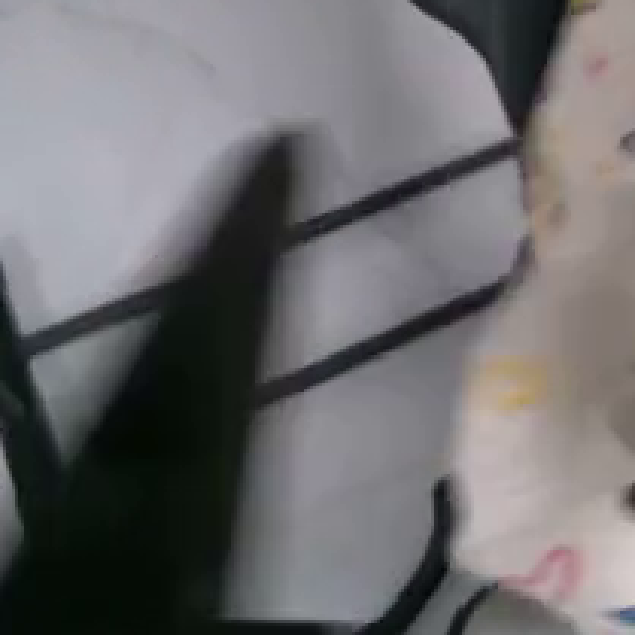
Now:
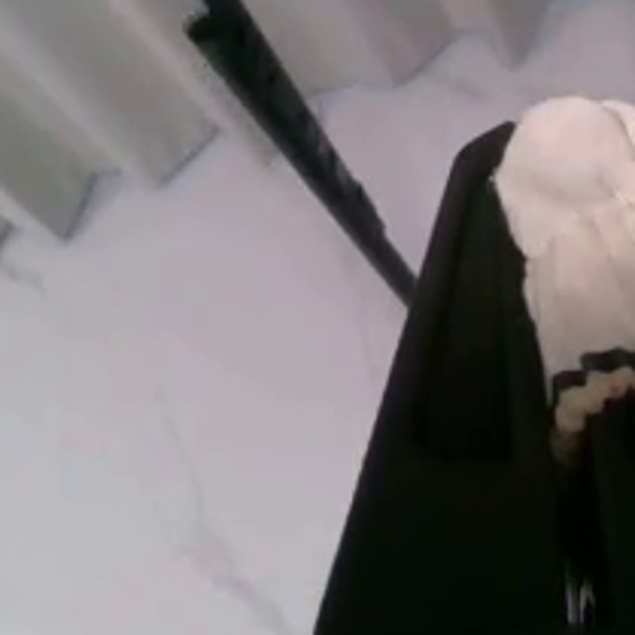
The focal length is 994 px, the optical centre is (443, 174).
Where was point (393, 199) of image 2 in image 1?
out of view
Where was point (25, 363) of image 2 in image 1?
out of view
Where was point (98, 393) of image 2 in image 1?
out of view
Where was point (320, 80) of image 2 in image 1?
out of view
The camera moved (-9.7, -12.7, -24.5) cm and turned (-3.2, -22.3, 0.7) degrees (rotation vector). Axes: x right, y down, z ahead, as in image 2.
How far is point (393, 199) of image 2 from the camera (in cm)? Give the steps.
Same point in image 1: out of view, so can't triangulate
Estimated depth ≈ 142.7 cm
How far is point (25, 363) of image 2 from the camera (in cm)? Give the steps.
Same point in image 1: out of view, so can't triangulate
Estimated depth ≈ 146.2 cm
